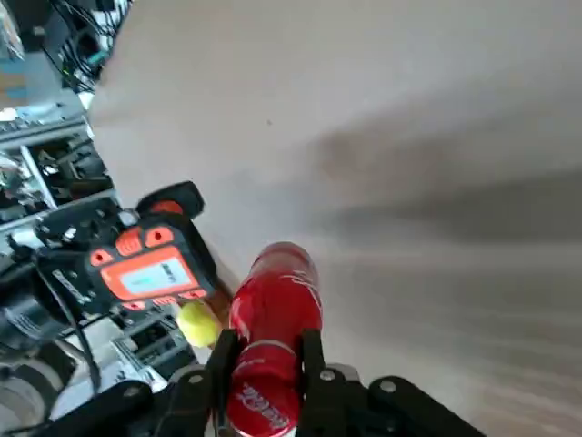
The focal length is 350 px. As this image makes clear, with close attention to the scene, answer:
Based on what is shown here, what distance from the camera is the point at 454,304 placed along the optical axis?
35.9cm

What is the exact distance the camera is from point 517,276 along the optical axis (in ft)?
0.981

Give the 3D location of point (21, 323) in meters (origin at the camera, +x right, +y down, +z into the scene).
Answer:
(-0.220, 0.084, 0.284)

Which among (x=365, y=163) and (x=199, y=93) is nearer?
(x=365, y=163)

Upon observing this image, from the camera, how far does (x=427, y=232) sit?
347 millimetres

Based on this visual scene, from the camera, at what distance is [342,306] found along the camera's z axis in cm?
50.2

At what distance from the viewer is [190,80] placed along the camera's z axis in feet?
1.832

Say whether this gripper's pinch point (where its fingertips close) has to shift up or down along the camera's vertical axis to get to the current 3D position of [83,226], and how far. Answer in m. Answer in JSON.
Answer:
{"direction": "up", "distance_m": 0.049}

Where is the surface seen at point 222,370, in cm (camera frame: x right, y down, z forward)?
(-2.3, 5.0, 11.8)

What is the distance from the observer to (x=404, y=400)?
0.095 meters

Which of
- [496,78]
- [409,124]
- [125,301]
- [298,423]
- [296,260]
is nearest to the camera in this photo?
[298,423]

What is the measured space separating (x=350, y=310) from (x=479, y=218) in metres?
0.241

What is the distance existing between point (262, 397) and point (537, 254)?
10.44 inches

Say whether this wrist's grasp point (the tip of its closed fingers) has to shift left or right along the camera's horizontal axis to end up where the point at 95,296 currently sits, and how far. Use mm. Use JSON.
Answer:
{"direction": "left", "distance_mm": 156}

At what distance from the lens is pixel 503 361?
0.344 m

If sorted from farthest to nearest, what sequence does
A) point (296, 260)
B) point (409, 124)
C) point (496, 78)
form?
1. point (409, 124)
2. point (496, 78)
3. point (296, 260)

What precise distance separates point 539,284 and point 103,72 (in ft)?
3.085

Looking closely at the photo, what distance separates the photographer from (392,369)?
0.476m

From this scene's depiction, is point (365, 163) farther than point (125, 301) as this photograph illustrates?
Yes

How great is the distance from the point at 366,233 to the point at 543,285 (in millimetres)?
176

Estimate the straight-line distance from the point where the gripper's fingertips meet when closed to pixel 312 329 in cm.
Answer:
1.9

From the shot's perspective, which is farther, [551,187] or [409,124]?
[409,124]

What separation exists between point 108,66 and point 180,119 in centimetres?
31.3

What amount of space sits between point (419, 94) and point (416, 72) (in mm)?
18

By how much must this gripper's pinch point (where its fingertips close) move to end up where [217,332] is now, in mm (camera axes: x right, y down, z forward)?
(-163, 205, 654)

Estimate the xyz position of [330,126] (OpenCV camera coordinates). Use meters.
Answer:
(0.042, -0.103, 0.385)

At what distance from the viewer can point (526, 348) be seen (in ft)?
1.049
